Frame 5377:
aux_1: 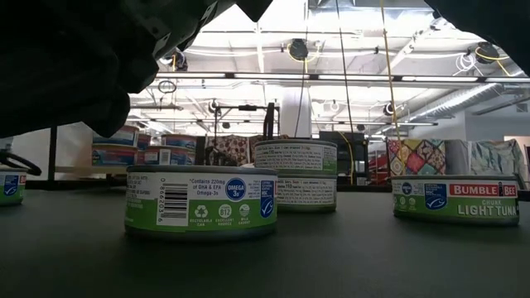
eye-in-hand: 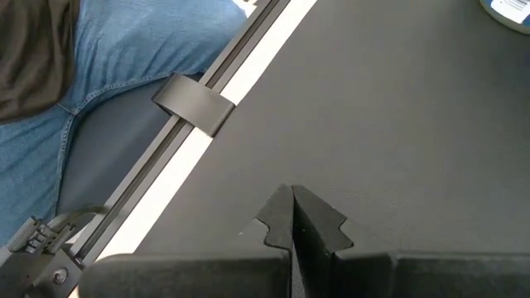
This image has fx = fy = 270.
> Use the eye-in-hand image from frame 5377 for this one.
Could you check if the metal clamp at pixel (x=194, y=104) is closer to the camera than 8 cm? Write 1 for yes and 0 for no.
0
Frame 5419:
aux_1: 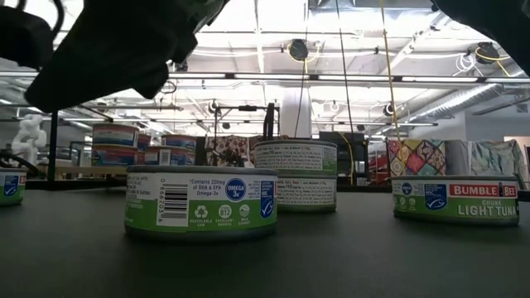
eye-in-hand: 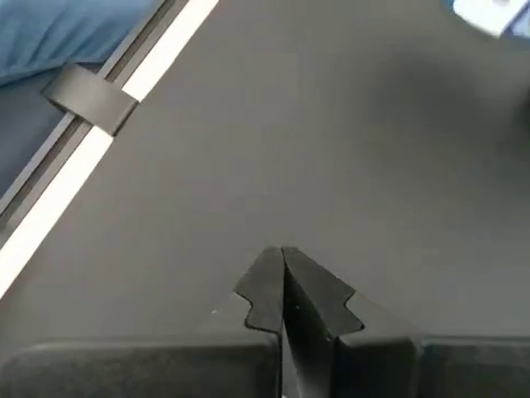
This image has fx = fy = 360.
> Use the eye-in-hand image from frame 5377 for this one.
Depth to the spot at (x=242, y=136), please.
Around 16.2 cm.
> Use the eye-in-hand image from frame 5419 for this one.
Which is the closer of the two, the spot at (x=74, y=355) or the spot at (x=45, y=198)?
Going with the spot at (x=74, y=355).
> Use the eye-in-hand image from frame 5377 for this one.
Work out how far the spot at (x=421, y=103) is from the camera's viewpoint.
The depth is 14.8 cm.
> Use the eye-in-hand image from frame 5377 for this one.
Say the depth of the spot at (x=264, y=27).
It's about 18.6 cm away.
